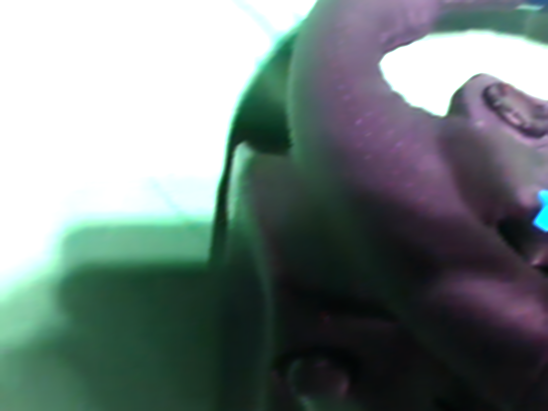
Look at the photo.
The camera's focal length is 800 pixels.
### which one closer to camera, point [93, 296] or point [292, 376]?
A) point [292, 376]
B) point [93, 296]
A

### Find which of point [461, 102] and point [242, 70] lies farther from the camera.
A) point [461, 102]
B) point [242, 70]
B

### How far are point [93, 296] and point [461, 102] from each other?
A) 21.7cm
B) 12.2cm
A

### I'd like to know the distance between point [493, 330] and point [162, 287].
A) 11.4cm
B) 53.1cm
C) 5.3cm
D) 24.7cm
D

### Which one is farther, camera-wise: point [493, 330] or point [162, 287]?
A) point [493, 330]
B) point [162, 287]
B

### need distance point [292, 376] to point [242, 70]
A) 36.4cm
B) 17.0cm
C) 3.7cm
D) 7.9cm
B

